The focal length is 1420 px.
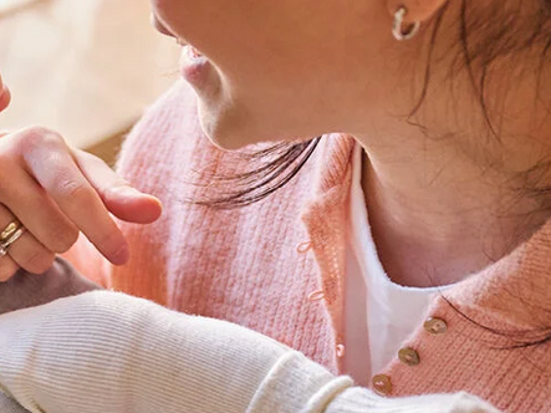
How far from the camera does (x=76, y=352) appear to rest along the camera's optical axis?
1.03 m

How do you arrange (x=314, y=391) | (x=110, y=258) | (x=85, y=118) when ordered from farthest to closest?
(x=85, y=118), (x=110, y=258), (x=314, y=391)

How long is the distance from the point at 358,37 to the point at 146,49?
1.74 meters

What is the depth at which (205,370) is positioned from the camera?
101cm

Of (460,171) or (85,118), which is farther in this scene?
(85,118)

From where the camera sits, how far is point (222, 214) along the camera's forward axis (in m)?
1.29

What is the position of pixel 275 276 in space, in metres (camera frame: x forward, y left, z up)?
(1.24, 0.00, -0.06)

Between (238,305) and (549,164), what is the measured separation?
30 centimetres

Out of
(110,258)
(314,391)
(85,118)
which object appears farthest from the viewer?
(85,118)

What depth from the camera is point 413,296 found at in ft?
3.83

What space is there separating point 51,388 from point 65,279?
0.19 m

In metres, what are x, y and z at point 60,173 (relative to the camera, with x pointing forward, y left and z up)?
(1.17, 0.18, 0.03)

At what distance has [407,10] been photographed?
1.01 m

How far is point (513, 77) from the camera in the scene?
1.08 m

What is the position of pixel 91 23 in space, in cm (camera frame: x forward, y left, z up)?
(275, 36, 36)

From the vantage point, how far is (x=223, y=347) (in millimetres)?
1014

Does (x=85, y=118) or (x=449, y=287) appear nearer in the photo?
(x=449, y=287)

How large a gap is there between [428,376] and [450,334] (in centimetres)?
4

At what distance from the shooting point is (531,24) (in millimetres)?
1053

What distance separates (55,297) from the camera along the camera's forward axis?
1168 mm

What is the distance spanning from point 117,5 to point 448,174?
175 centimetres

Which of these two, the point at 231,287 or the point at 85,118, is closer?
the point at 231,287

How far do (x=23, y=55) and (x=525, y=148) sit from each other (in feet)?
5.46
